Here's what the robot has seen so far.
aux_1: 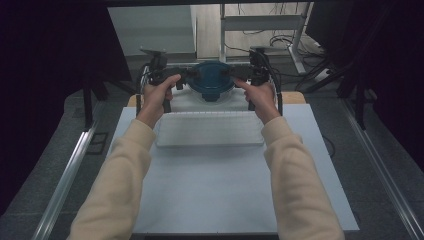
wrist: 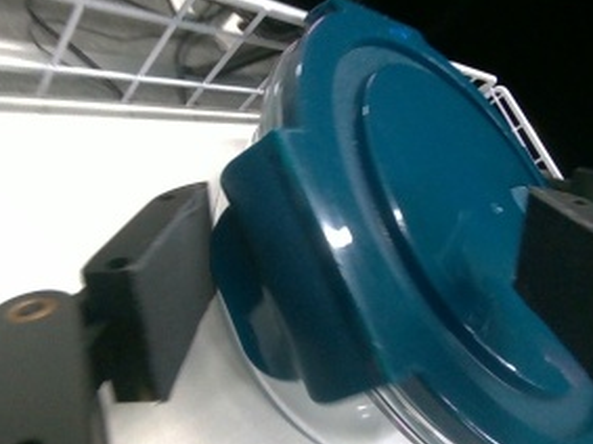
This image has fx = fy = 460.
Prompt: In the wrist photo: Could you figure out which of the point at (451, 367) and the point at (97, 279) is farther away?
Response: the point at (451, 367)

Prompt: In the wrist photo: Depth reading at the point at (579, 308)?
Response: 86mm

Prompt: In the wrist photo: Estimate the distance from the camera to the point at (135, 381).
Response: 84mm

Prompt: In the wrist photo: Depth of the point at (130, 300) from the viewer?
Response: 78mm

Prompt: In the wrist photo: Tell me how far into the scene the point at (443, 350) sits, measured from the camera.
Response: 102mm

